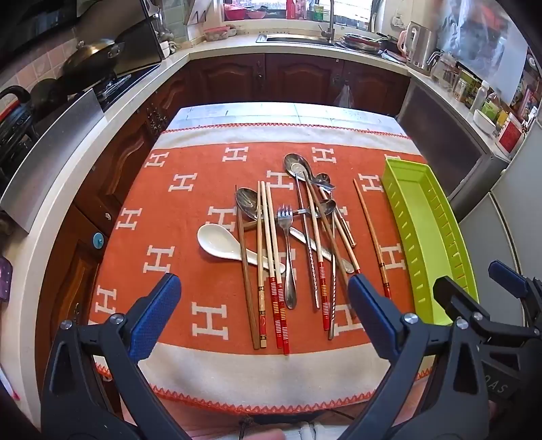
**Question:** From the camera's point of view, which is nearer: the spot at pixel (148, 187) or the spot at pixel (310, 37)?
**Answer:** The spot at pixel (148, 187).

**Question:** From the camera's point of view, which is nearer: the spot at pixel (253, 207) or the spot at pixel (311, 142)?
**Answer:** The spot at pixel (253, 207).

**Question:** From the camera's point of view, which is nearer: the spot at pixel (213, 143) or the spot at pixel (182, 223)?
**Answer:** The spot at pixel (182, 223).

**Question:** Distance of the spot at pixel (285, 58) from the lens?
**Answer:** 748 millimetres.

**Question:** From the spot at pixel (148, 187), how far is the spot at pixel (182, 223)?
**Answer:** 122 millimetres.

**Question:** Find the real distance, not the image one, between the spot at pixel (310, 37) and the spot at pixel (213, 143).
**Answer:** 1180 millimetres.

